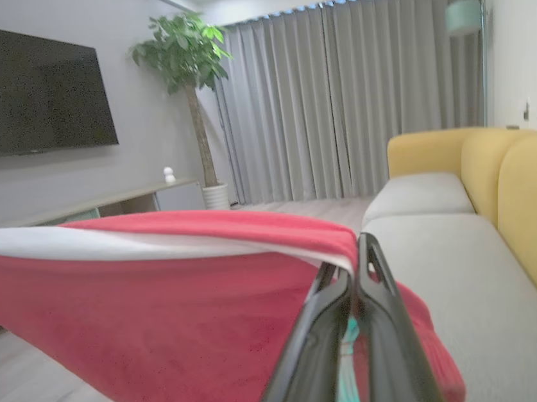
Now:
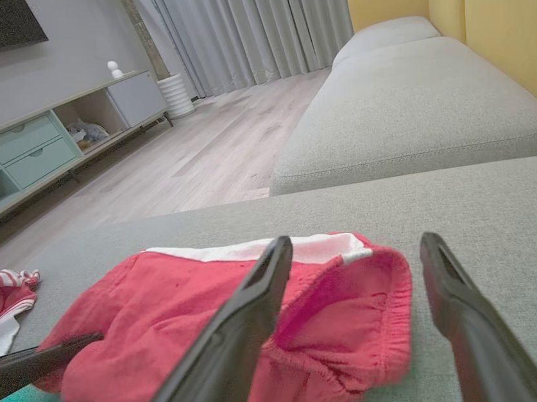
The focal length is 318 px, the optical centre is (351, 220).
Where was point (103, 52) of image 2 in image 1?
[163, 159]
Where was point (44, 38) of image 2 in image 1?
[116, 142]
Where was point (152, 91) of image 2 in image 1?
[196, 198]
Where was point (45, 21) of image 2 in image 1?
[120, 129]
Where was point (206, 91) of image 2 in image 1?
[247, 199]
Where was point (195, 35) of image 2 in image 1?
[249, 153]
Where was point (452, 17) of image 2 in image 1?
[485, 195]
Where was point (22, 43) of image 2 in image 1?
[94, 144]
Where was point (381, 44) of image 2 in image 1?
[414, 206]
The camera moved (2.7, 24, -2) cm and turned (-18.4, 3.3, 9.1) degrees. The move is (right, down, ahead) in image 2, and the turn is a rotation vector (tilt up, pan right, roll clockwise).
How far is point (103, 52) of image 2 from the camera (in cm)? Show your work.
Same point in image 1: (163, 159)
Lens distortion: too large to triangulate
Estimated depth: about 254.9 cm
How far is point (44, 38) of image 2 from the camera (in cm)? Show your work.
Same point in image 1: (116, 142)
Lens distortion: too large to triangulate
Estimated depth: about 203.6 cm
